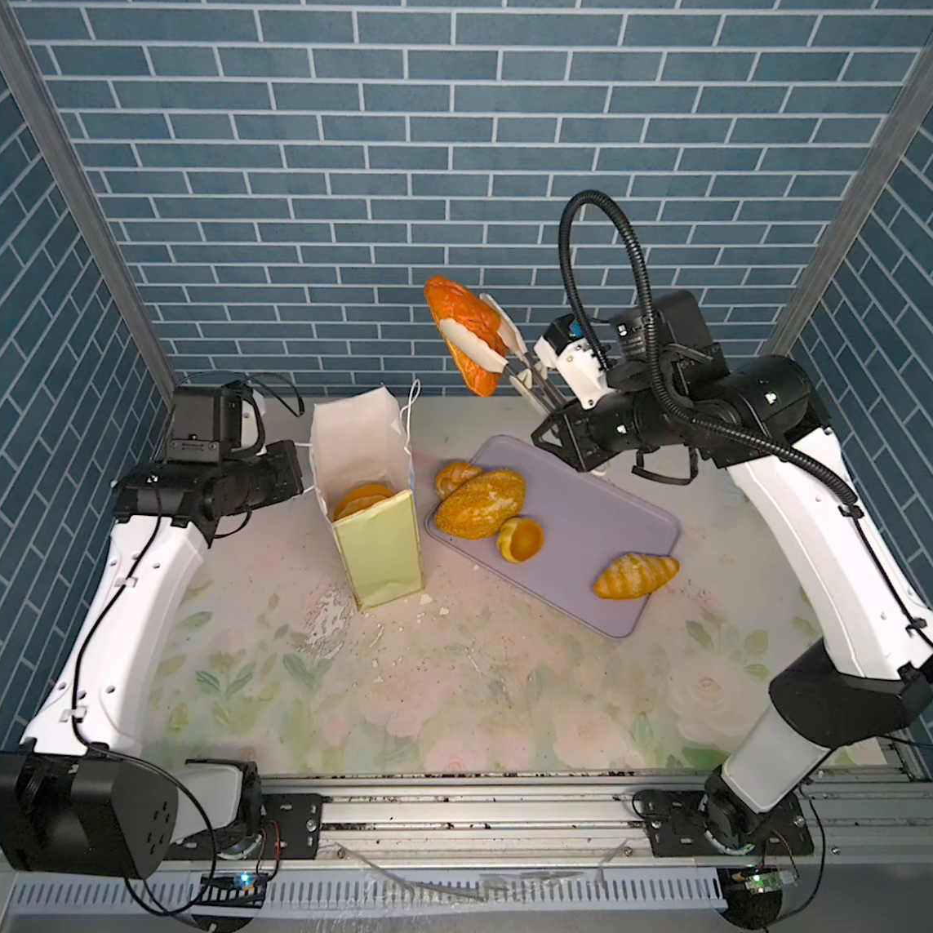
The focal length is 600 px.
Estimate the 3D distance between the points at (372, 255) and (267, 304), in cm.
22.7
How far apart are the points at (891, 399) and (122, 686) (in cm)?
104.1
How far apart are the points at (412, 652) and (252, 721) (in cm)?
24.2
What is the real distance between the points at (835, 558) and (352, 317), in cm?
90.1
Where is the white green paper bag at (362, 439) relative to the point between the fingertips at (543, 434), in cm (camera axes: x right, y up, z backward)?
-23.9, 0.0, -24.7
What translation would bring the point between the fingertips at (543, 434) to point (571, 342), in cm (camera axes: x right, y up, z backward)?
1.0, 8.6, 10.3
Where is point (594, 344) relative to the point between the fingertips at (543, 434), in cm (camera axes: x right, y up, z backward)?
3.1, 8.3, 10.9
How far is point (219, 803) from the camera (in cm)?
61.4
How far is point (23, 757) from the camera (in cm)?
38.6
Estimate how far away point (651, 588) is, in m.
0.938
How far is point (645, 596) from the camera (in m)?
0.946
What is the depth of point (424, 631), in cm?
92.5
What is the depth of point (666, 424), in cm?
51.1
